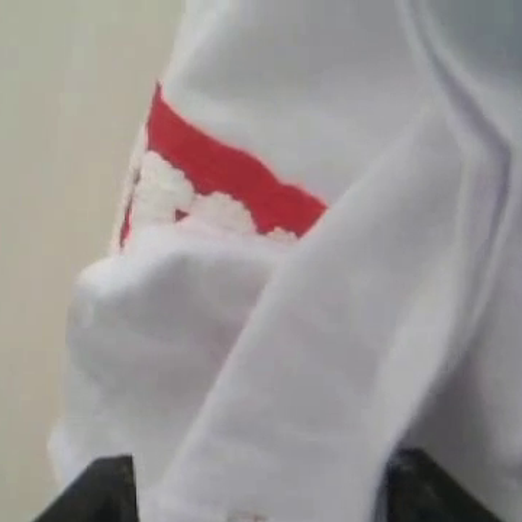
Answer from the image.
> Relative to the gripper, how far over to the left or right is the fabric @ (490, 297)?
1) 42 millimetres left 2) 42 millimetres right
2) 42 millimetres right
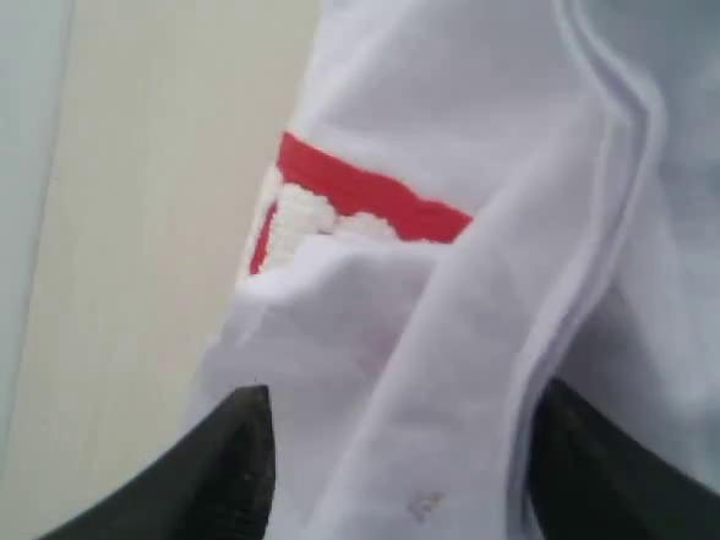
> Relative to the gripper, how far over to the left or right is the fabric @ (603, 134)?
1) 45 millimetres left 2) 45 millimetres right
2) 45 millimetres right
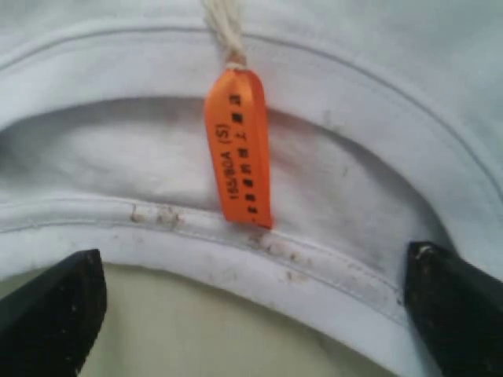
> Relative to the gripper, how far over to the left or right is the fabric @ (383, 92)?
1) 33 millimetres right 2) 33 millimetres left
1) 33 millimetres right
